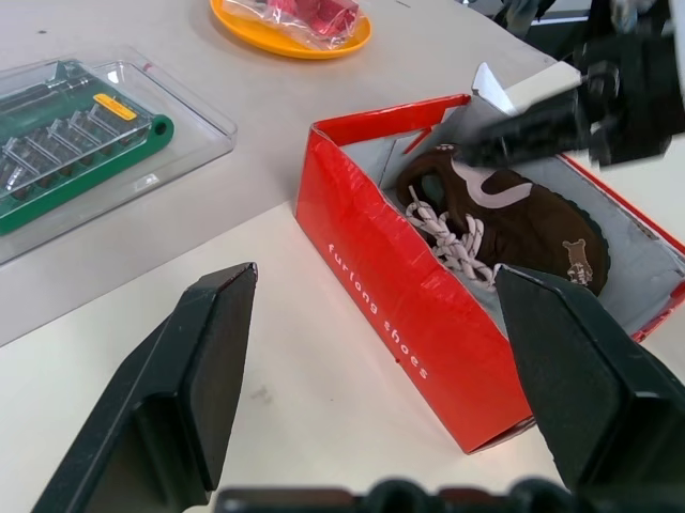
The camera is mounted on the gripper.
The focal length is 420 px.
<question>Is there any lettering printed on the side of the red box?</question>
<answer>Yes, there is.</answer>
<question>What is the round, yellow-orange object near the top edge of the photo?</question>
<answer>A plate</answer>
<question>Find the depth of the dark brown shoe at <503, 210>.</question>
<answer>0.277 m.</answer>
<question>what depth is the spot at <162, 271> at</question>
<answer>0.262 m.</answer>
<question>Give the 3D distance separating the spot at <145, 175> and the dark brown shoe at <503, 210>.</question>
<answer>0.254 m.</answer>
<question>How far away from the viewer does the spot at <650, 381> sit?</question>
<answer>0.061 m.</answer>
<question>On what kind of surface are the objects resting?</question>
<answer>A white tabletop</answer>
